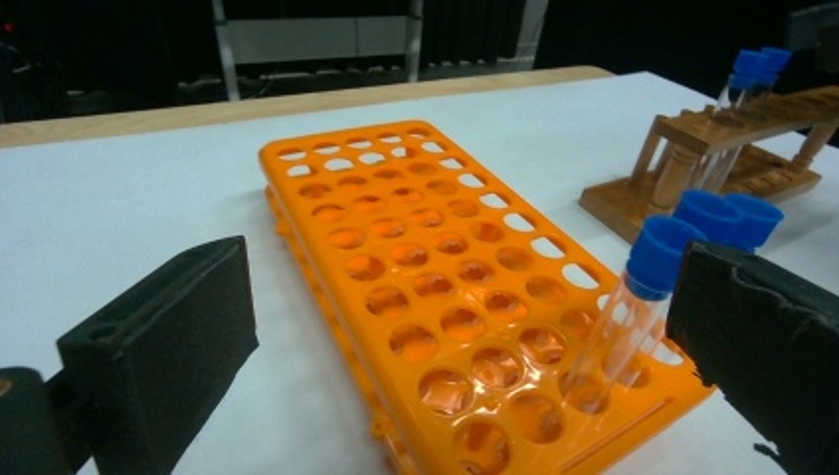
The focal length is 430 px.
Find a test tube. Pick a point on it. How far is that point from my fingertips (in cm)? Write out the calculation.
Where the fingertips would meet: at (456, 266), depth ≈ 11.4 cm
Test tube: at (634, 313), depth ≈ 12.3 cm
Ahead = object depth − fingertip depth = 12.3 − 11.4 = 0.9 cm
Right of the fingertips ≈ 5.2 cm
Down from the fingertips ≈ 1.4 cm
Straight-line distance = √(ahead² + right² + down²) = √(0.9² + 5.2² + 1.4²) = 5.5 cm
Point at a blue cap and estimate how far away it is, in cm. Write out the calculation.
Position in the image: (653, 264)
Edge pixels: (633, 294), (680, 221)
Apparent size = √((680 − 633)² + (294 − 221)²) = 87 px
Physical size ≈ 2.2 cm
Depth = focal length × physical size / apparent size = 430 × 2.2 / 87 = 10.9 cm
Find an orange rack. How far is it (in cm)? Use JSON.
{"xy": [462, 291], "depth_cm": 18.5}
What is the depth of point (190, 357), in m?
0.068
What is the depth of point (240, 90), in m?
1.924
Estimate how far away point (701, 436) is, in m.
0.196
